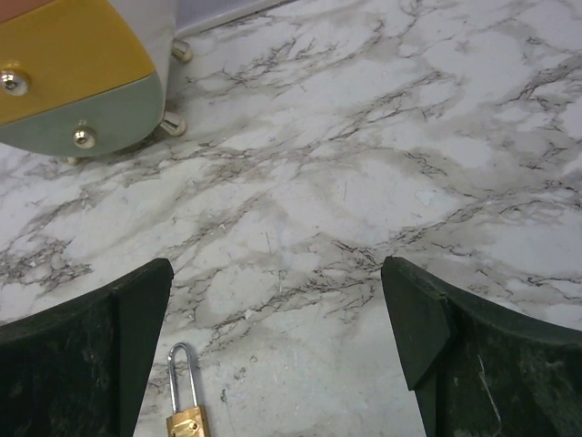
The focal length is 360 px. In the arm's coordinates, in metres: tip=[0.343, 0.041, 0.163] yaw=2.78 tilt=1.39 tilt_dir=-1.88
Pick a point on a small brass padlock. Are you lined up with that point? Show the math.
Small brass padlock: at (188, 422)
Spot straight below the gripper: (341, 331)
Offset right in the image ≈ -0.121 m
Offset up in the image ≈ -0.061 m
Image right, in the arm's axes = (cos(yaw), sin(yaw)) = (cos(2.78), sin(2.78)) = (-0.935, 0.354)
Image up, in the arm's axes = (-sin(yaw), cos(yaw)) = (-0.354, -0.935)
Move = offset right · image right + offset up · image up = -0.121 · (-0.935, 0.354) + (-0.061) · (-0.354, -0.935) = (0.135, 0.014) m
New position = tip + move = (0.343, 0.041) + (0.135, 0.014) = (0.478, 0.055) m
Length of the move = √(0.135² + 0.014²) = 0.136 m
Lined up (within 0.02 m)? 0.136 ≥ 0.02, so no
